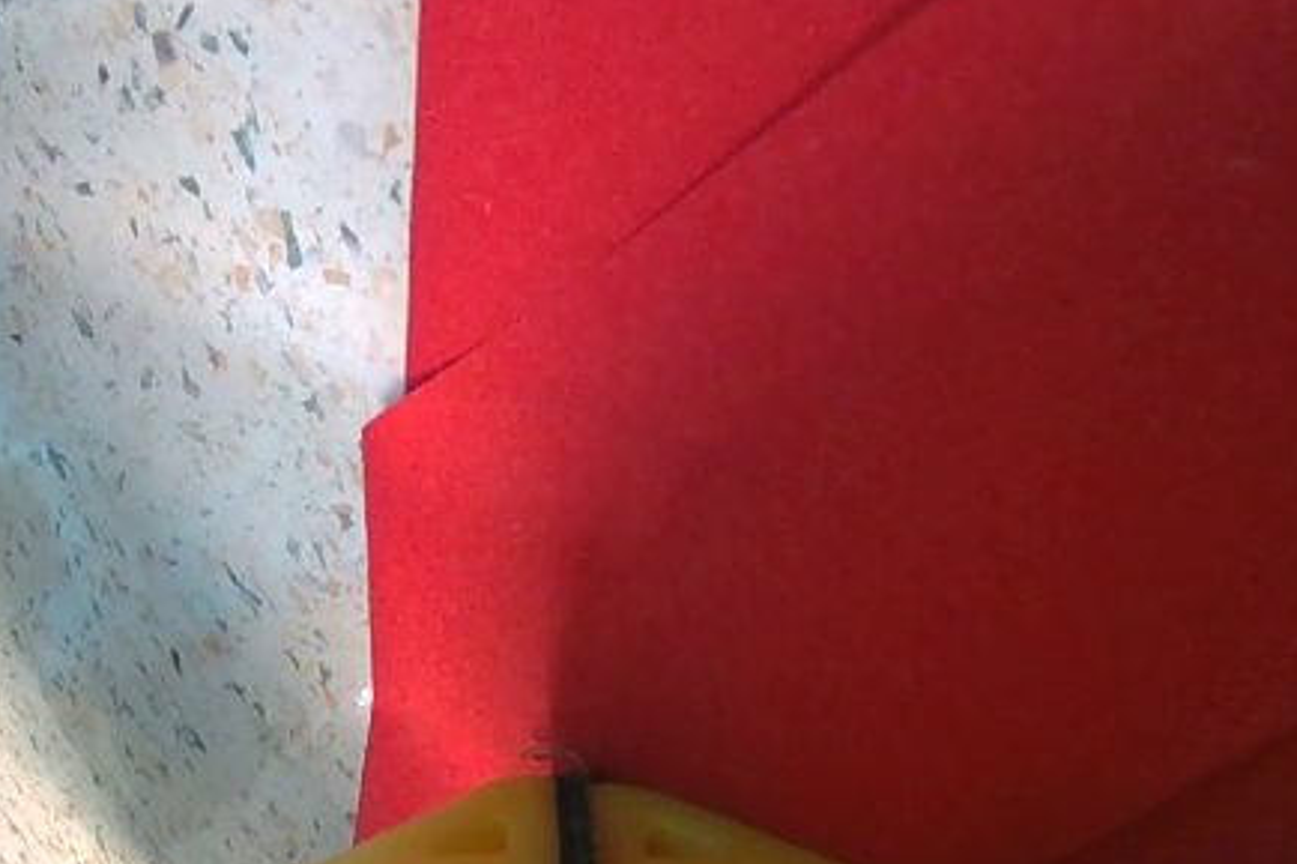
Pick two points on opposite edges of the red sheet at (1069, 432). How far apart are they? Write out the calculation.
True size ~ 3.8 cm
Endpoints: (814, 97), (1293, 724)
Size in the image = sqrt((1293 - 814)**2 + (724 - 97)**2) = 789 px
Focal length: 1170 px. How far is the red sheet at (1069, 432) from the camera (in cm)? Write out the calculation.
Distance = focal length * true size / size in the image = 1170 * 3.8 / 789 = 5.6 cm
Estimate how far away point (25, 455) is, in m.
0.153
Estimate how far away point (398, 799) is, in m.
0.112
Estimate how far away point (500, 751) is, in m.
0.098
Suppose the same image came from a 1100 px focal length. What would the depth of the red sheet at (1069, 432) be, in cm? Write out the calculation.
Distance = focal length * true size / size in the image = 1100 * 3.8 / 789 = 5.3 cm
